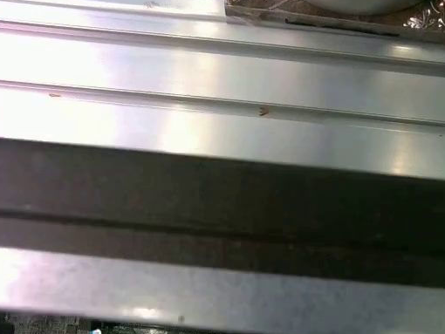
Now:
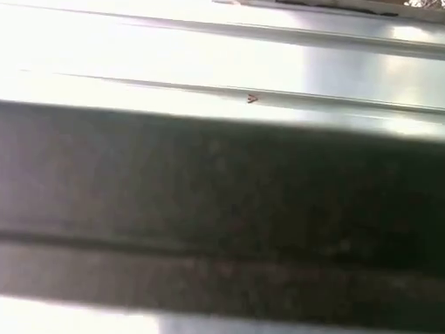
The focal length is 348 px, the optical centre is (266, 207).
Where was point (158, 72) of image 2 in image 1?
[176, 87]
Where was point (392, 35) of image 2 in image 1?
[394, 53]
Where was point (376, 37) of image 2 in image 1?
[379, 56]
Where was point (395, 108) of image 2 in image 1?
[397, 120]
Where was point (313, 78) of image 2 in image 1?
[320, 93]
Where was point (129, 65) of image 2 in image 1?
[150, 81]
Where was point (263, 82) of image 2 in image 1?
[274, 96]
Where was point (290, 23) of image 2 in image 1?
[299, 43]
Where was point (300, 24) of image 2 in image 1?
[309, 44]
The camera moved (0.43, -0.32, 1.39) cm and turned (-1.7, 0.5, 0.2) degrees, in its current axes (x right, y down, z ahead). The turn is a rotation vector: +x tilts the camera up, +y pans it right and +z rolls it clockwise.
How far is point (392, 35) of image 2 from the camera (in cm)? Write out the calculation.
In image 1: (394, 53)
Lens distortion: small
Without the rotation = (394, 53) rotated by (1.7, -0.5, -0.2) degrees = (392, 41)
Disparity in y = 41 - 35 = 6 px, too small to triangulate
Depth ≈ 20.7 cm
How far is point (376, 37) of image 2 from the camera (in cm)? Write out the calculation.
In image 1: (379, 56)
Lens distortion: small
Without the rotation = (379, 56) rotated by (1.7, -0.5, -0.2) degrees = (377, 44)
Disparity in y = 44 - 37 = 7 px, too small to triangulate
Depth ≈ 20.7 cm
